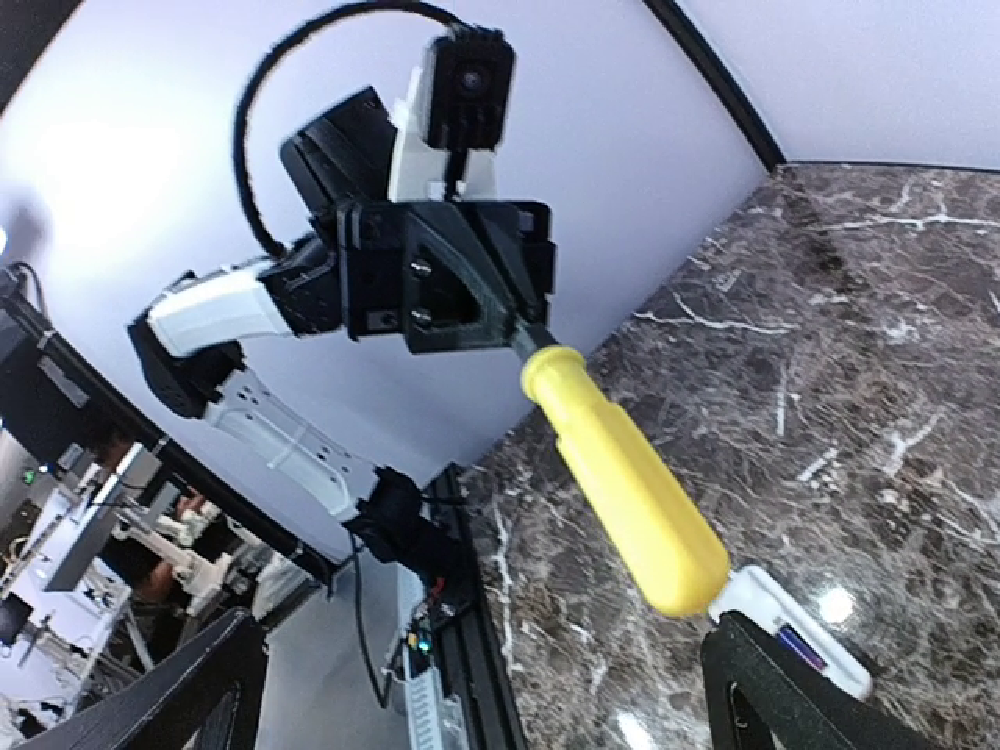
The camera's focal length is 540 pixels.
Tell me the width of the handle in the real world. (in inches)
~0.7 inches

The handle — depth (inches)?
~4.4 inches

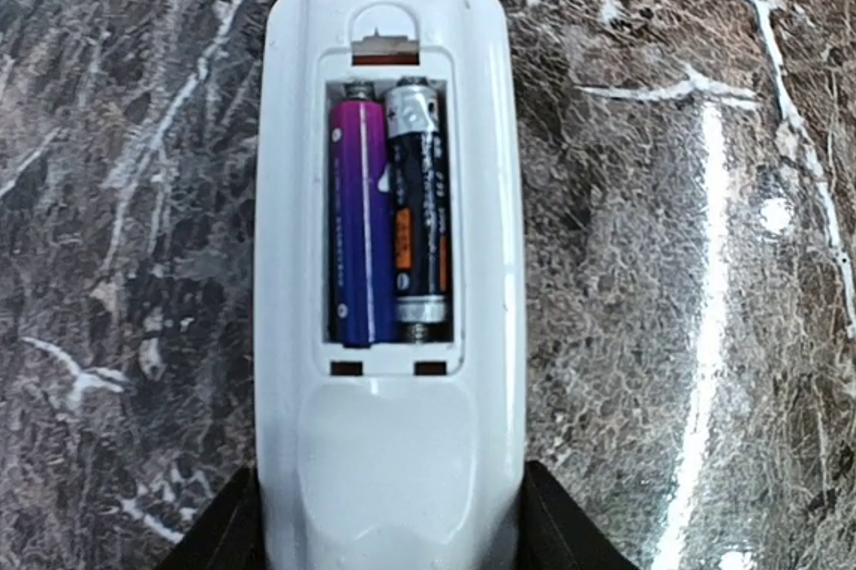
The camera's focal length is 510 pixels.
The dark battery at 419,210 — depth (inches)?
~3.4 inches

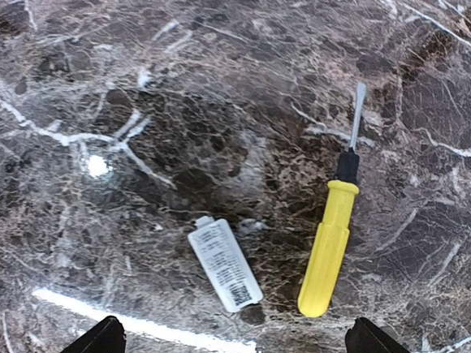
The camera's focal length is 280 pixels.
The small grey cover — depth (inches)?
~6.3 inches

